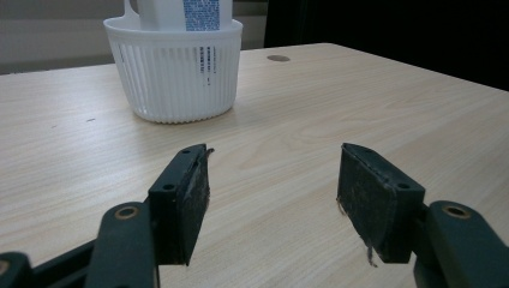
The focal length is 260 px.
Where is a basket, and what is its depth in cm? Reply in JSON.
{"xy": [177, 66], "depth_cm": 27.0}
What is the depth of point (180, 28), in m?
0.27
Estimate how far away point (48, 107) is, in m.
0.32
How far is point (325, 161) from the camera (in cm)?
25.8
